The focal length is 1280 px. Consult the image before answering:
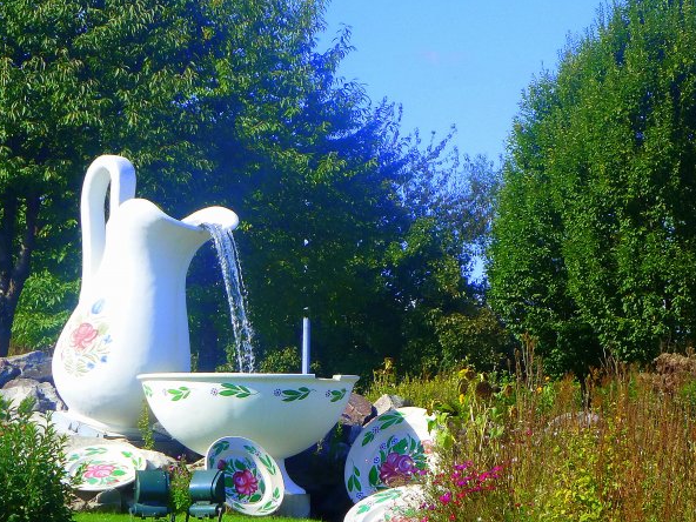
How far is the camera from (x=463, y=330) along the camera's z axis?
27.4m

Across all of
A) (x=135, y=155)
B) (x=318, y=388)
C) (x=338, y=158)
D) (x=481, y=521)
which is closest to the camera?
(x=481, y=521)

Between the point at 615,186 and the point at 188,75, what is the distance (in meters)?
7.47

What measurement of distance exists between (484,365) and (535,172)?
4937mm

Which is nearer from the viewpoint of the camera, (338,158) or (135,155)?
(135,155)

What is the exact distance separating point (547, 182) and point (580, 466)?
672 inches

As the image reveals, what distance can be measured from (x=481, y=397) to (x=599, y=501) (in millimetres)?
2401

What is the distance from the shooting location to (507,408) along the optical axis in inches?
359

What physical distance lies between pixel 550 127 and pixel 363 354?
7494mm

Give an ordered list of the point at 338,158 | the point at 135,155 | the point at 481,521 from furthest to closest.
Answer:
the point at 338,158 → the point at 135,155 → the point at 481,521

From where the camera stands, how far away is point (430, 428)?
971cm

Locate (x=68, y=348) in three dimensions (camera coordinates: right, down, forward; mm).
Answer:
(-2833, 889, 13063)

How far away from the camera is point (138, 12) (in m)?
21.6

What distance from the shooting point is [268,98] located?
24.4m

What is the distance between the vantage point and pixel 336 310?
26363 mm

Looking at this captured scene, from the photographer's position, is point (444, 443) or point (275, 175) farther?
point (275, 175)

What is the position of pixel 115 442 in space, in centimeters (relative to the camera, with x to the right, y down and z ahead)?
(-223, 175, 1236)

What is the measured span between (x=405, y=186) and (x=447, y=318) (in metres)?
5.60

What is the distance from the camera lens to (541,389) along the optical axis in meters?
9.38

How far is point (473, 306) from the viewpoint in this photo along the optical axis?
95.5 ft

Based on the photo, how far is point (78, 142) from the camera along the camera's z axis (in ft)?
70.3

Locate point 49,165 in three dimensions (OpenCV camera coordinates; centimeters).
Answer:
(-487, -157, 2104)

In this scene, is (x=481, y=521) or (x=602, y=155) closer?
(x=481, y=521)
